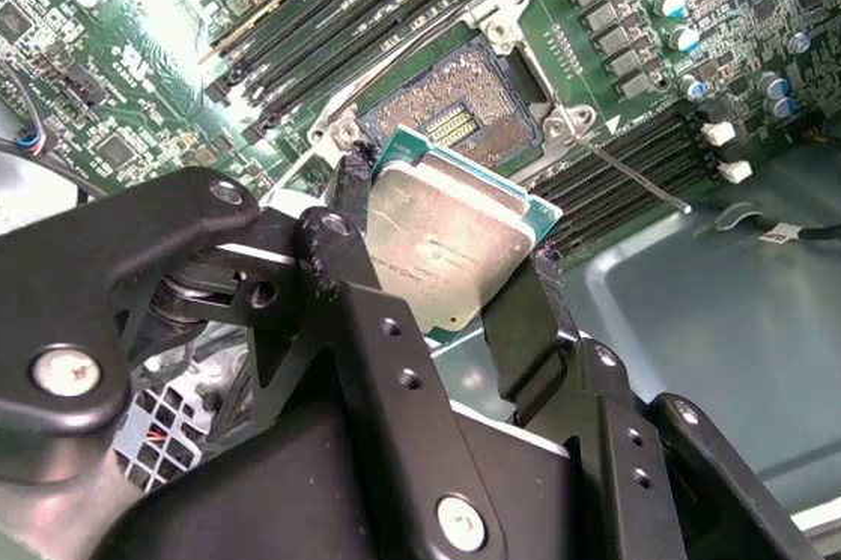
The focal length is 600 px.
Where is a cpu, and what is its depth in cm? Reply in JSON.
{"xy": [450, 244], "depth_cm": 14.5}
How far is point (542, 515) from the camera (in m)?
0.08
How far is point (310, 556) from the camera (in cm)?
6.0
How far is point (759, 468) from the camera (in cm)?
17.4
